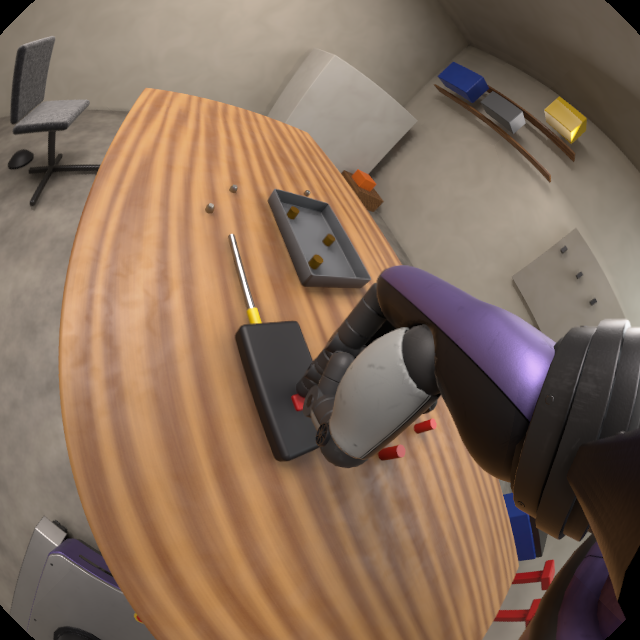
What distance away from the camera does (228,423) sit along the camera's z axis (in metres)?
0.260

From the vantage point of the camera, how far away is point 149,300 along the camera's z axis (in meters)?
0.272

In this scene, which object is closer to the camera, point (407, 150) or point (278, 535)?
point (278, 535)

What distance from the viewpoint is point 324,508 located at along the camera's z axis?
262 mm

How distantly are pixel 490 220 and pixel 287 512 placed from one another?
3.014 m

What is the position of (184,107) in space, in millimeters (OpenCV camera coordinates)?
(-451, -707, 568)

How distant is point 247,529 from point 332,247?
1.754 feet

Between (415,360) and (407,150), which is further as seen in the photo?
(407,150)

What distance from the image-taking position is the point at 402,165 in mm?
2946

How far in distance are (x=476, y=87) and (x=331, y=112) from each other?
5.424 feet

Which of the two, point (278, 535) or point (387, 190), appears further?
point (387, 190)

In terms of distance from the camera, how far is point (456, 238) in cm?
255.5

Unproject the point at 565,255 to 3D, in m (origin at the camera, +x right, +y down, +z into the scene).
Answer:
(2.308, -0.606, 1.591)

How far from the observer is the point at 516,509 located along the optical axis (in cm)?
123.1

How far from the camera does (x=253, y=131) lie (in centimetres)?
70.7

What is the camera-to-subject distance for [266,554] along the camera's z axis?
0.195 meters

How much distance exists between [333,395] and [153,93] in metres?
1.104

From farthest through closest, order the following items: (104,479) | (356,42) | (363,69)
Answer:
(363,69) → (356,42) → (104,479)

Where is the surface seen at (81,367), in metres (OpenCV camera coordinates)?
(-0.251, 0.050, 0.187)

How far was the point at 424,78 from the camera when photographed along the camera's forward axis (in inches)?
89.35

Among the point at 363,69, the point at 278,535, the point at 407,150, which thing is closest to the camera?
the point at 278,535

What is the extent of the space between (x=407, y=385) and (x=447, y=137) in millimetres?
3585

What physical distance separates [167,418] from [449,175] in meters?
3.372
